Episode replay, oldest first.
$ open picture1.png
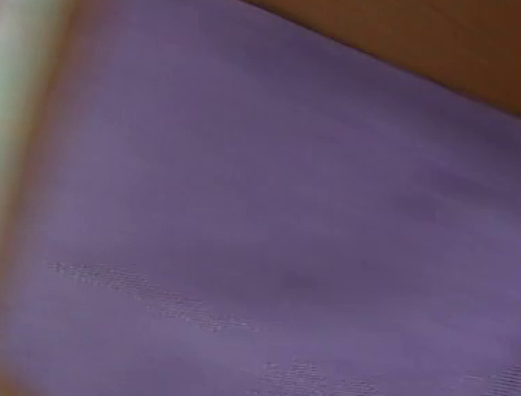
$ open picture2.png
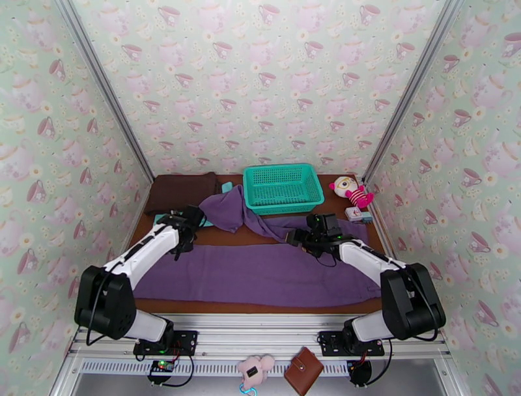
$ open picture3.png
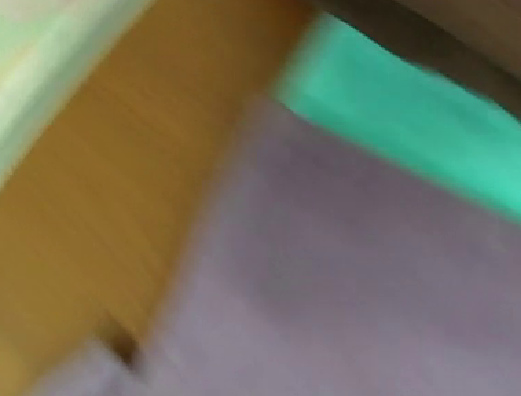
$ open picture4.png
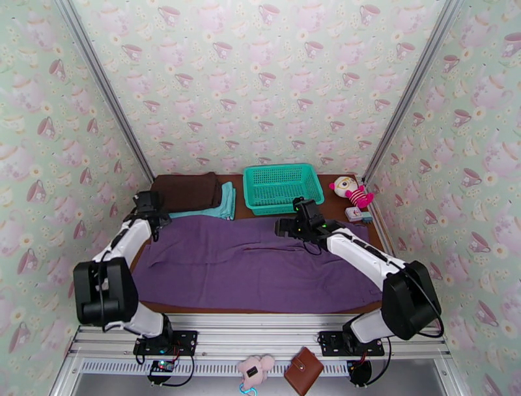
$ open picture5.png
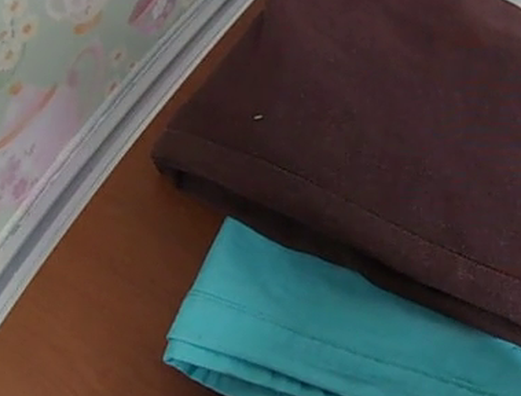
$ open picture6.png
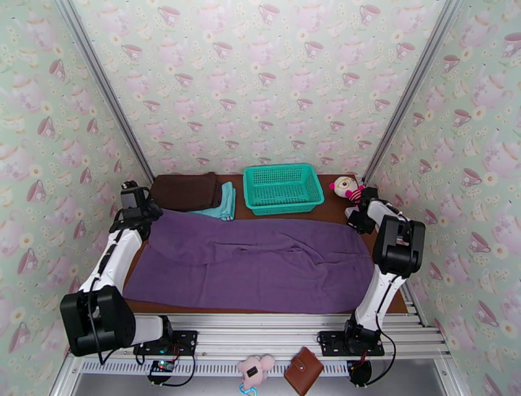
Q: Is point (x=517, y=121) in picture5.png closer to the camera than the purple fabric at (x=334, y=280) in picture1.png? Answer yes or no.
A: No
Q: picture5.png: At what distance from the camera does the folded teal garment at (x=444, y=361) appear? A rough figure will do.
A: 11 inches
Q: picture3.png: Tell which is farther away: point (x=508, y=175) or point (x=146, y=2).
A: Point (x=146, y=2)
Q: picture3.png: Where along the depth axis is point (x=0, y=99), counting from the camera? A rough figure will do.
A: 11 inches
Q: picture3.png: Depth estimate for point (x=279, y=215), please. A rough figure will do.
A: 8 inches
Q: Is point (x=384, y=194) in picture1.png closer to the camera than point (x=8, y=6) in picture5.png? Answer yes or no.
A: Yes
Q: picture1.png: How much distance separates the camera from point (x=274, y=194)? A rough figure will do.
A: 8 inches
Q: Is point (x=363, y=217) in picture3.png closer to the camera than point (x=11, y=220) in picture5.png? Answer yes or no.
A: Yes
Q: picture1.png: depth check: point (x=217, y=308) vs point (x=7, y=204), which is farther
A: Point (x=7, y=204)
